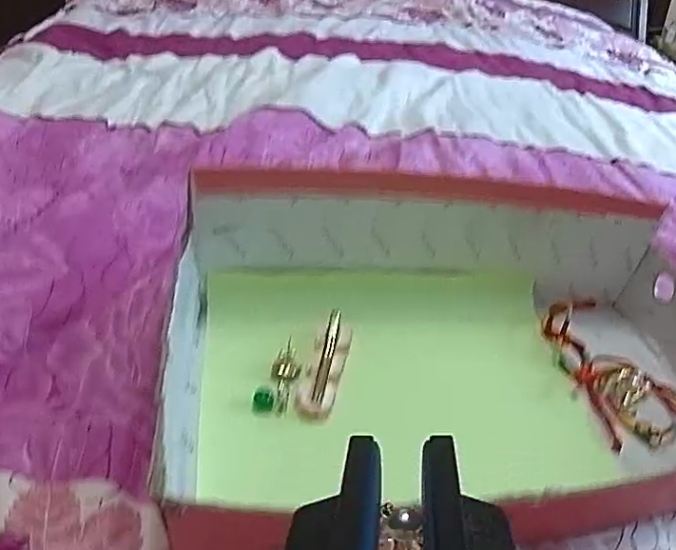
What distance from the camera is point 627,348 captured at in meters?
0.324

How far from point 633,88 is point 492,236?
92.3cm

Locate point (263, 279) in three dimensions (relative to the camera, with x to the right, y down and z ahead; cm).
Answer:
(-4.0, 0.2, 31.7)

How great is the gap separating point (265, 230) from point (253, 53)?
1.845 feet

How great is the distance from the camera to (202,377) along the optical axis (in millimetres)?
278

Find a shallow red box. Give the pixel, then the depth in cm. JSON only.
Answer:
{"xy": [242, 535], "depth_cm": 18.1}

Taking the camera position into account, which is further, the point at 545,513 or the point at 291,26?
the point at 291,26

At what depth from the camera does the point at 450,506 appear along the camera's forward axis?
91 millimetres

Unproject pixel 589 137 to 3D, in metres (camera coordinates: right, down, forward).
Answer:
(0.304, -0.174, 0.658)

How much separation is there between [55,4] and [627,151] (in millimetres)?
1628

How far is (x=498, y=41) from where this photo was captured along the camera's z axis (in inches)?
41.55

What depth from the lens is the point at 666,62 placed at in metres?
1.345

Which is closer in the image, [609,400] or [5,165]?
[609,400]

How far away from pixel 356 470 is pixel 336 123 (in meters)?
0.491

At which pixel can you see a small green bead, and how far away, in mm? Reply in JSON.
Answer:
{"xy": [264, 401], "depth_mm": 263}

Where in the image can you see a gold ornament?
(408, 531)

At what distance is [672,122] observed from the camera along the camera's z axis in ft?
2.722

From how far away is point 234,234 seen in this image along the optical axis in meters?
0.299

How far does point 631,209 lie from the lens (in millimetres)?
306

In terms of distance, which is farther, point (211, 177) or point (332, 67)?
point (332, 67)
